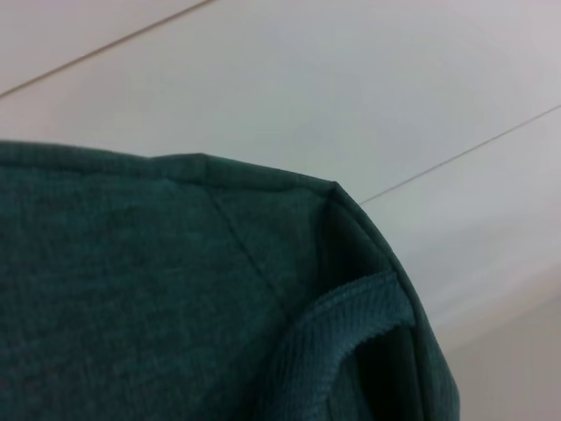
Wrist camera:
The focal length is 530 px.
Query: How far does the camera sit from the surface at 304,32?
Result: ~448mm
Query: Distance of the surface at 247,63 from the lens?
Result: ~450mm
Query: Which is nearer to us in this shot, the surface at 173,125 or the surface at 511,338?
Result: the surface at 173,125
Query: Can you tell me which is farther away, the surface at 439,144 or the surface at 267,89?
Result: the surface at 439,144
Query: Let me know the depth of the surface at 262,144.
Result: ~534mm
